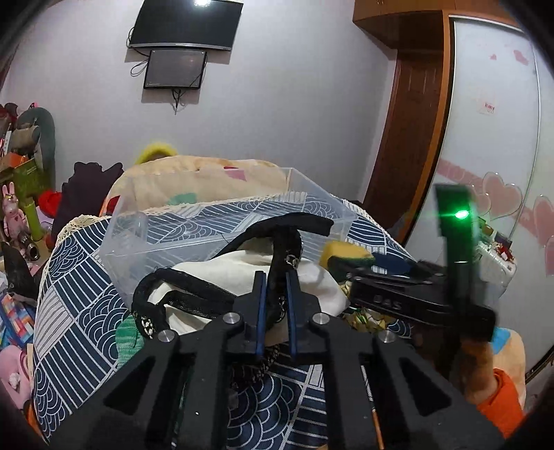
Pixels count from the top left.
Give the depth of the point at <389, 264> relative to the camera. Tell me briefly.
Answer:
Measured from the camera, the point at <389, 264> is 22.6 cm away.
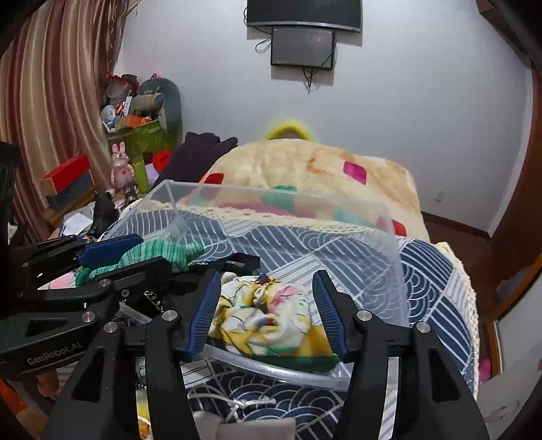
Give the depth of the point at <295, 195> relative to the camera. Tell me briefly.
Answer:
Measured from the camera, the point at <295, 195> is 20.5 cm away.
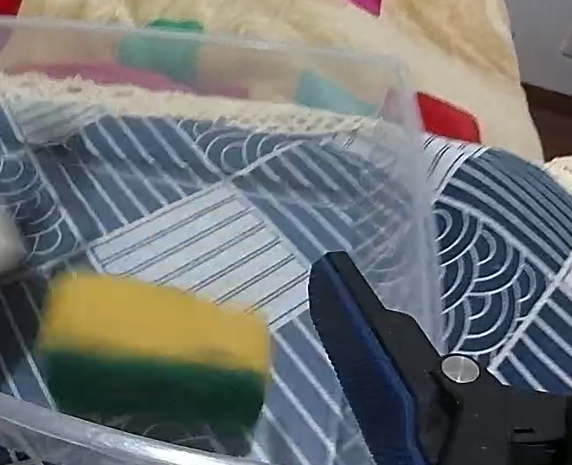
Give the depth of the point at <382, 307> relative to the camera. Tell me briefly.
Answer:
Measured from the camera, the point at <382, 307> is 10.2 cm away.
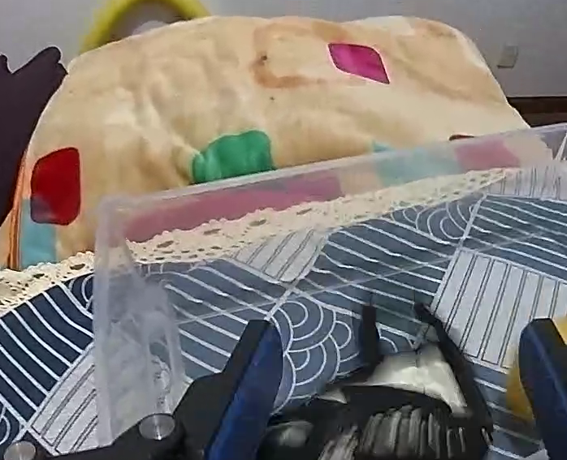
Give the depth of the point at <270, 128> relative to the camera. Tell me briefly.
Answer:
Measured from the camera, the point at <270, 128> is 57.7 cm away.
